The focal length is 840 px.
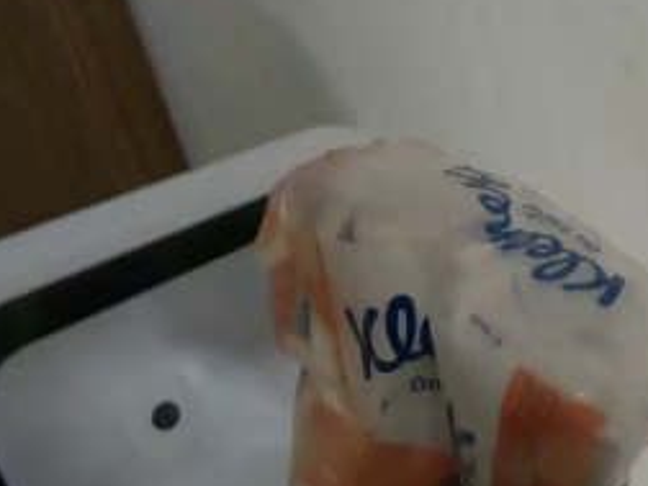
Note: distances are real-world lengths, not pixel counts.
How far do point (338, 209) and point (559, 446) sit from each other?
0.031 metres

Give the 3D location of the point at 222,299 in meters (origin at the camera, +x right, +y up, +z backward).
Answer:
(-0.015, -0.009, -0.139)

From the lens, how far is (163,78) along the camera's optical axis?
0.794 ft

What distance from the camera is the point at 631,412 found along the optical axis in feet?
0.225

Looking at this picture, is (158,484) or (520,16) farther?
(520,16)

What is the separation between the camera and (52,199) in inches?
8.30

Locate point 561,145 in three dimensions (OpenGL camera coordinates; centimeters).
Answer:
(5.3, 2.2, -18.1)

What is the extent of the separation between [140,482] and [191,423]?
11 millimetres

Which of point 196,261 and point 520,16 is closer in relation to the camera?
point 196,261

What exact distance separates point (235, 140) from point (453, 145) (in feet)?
0.216

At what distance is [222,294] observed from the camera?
0.139 meters

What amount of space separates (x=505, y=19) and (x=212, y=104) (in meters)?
0.089

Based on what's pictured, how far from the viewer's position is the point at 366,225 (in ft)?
0.268

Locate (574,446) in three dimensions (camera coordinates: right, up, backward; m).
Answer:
(0.021, -0.018, -0.069)

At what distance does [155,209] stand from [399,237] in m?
0.064

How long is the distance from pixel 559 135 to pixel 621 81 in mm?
19

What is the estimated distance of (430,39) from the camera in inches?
7.62

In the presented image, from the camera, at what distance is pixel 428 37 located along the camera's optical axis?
193 mm

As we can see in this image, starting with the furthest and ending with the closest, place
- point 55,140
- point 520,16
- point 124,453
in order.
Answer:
point 55,140, point 520,16, point 124,453

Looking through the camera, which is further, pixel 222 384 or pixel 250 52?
pixel 250 52

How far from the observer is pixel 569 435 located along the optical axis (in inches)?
2.73

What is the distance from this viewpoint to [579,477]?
70 mm

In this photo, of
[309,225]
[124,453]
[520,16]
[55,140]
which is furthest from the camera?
[55,140]
